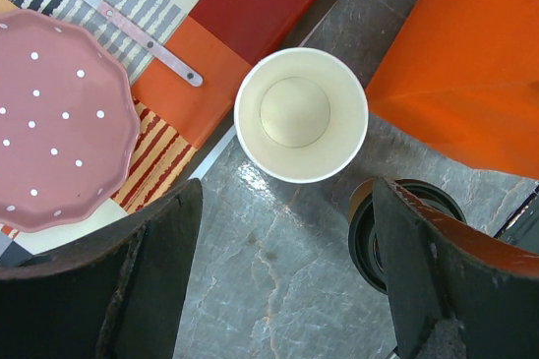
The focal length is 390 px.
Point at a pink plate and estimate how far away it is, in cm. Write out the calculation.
Pixel: (54, 129)
Edge pixels: (55, 20), (55, 224)
Span in the image = 224 − 20 = 204 px
Actual span ≈ 18.4 cm
Distance = focal length × actual span ÷ span in the image = 390 × 18.4 ÷ 204 = 35.2 cm
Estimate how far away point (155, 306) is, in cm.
9.9
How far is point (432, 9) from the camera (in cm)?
30.8
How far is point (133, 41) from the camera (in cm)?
35.7
